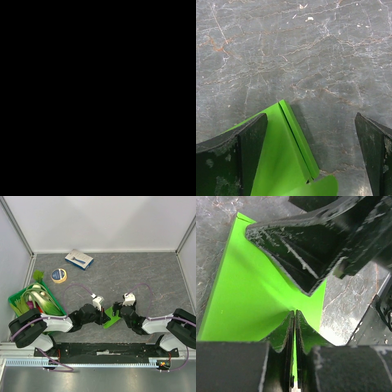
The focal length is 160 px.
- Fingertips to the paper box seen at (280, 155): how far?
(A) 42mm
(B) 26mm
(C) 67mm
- A
